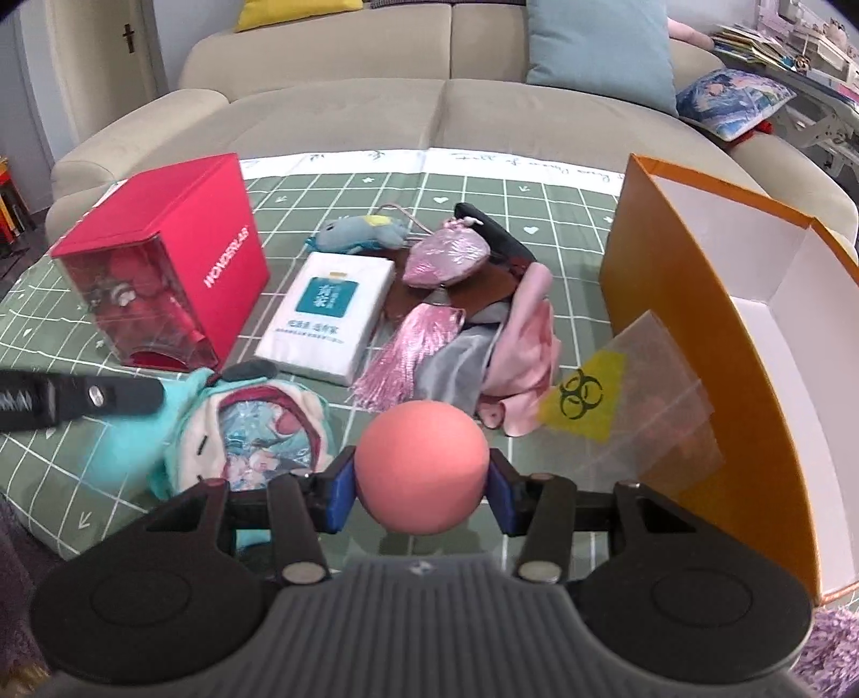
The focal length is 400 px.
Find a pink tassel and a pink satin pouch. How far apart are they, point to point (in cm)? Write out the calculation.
Pink tassel: pixel (408, 349), depth ≈ 23.8 cm
Pink satin pouch: pixel (446, 258), depth ≈ 26.5 cm
Gap across the image ≈ 6.8 cm
Depth gap = 26.5 - 23.8 = 2.7 cm
Straight-line distance = sqrt(gap across the image^2 + depth gap^2) = sqrt(6.8^2 + 2.7^2) = 7.3 cm
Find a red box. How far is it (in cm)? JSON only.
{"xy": [177, 258], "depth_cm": 20.0}
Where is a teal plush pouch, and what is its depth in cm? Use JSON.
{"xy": [237, 435], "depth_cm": 18.8}
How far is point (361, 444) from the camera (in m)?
0.137
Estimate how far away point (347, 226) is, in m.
0.317
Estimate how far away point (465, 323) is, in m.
0.242
